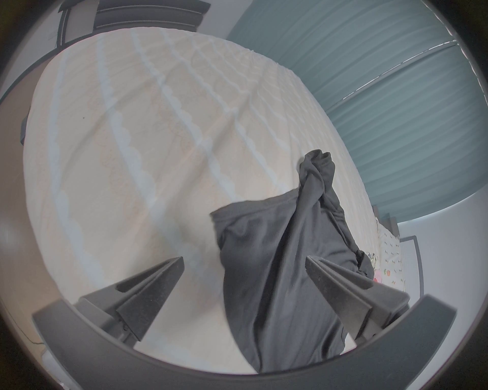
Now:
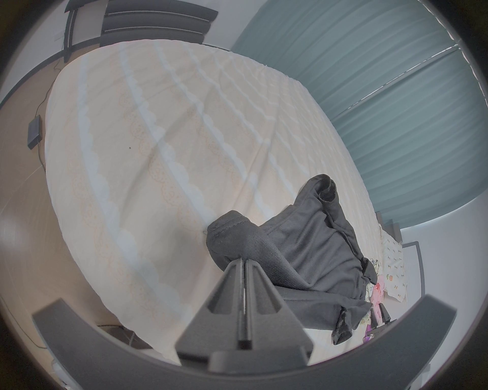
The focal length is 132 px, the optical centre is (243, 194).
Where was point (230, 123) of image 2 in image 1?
[193, 92]
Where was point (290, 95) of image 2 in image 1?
[277, 79]
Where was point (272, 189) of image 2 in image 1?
[235, 159]
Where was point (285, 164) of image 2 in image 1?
[258, 136]
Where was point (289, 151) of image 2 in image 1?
[265, 125]
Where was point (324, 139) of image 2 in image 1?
[314, 124]
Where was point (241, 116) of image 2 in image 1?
[207, 88]
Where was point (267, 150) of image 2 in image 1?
[233, 119]
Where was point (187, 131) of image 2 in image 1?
[141, 99]
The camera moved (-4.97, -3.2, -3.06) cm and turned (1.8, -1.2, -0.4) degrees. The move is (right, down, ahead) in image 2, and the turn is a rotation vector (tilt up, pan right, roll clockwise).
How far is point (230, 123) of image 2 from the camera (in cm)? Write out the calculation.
Same point in image 1: (193, 92)
Lens distortion: too large to triangulate
Depth ~ 19.5 cm
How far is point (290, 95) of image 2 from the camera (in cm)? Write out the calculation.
Same point in image 1: (277, 79)
Lens distortion: too large to triangulate
Depth ~ 46.2 cm
